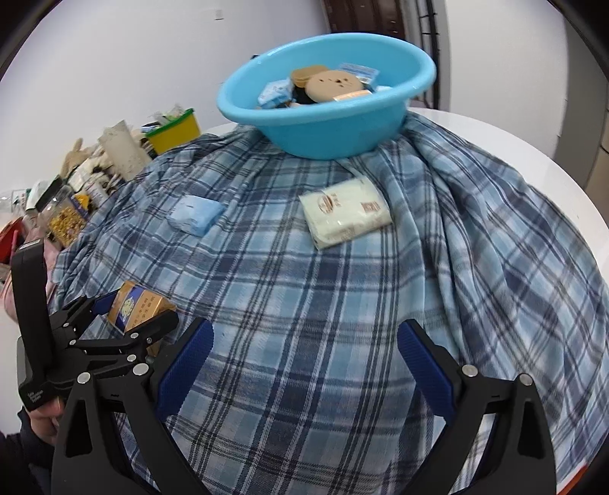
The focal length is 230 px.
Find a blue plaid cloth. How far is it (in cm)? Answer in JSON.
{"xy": [495, 248], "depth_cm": 14.5}
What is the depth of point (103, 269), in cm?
25.8
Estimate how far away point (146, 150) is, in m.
0.518
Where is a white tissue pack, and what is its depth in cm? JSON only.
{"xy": [344, 213], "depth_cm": 20.4}
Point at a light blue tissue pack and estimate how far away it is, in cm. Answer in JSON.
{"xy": [196, 213], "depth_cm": 24.8}
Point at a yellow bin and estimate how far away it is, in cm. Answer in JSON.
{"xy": [175, 131], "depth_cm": 46.1}
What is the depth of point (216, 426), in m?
0.128
